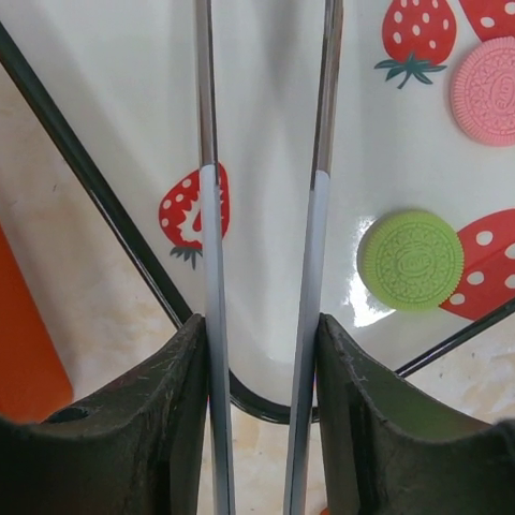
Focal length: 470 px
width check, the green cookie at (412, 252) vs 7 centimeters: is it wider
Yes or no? No
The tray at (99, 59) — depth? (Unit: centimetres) 18.9
